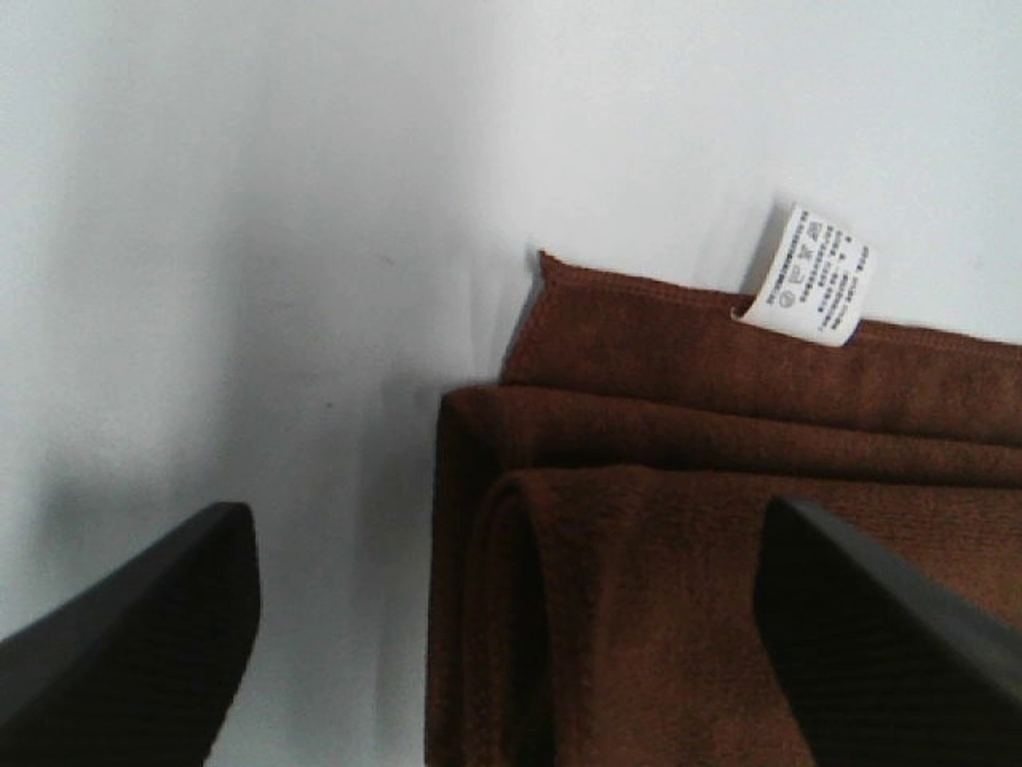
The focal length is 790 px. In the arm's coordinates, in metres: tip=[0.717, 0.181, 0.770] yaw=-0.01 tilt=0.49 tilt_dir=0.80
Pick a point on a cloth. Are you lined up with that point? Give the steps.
Cloth: pixel (609, 480)
Spot straight below the gripper: (431, 500)
Gap right in the picture ≈ 0.024 m
Gap up in the picture ≈ 0.008 m
Picture right, in the arm's axes = (cos(yaw), sin(yaw)) = (cos(-0.01), sin(-0.01)) = (1.000, -0.010)
Picture up, in the arm's axes = (-sin(yaw), cos(yaw)) = (0.010, 1.000)
Move = gap right × picture right + gap up × picture up = 0.024 × (1.000, -0.010) + 0.008 × (0.010, 1.000) = (0.024, 0.008) m
Target = tip + move = (0.717, 0.181) + (0.024, 0.008) = (0.741, 0.189) m
Distance to move = √(0.024² + 0.008²) = 0.025 m
Lined up (within 0.02 m)? 0.025 ≥ 0.02, so no
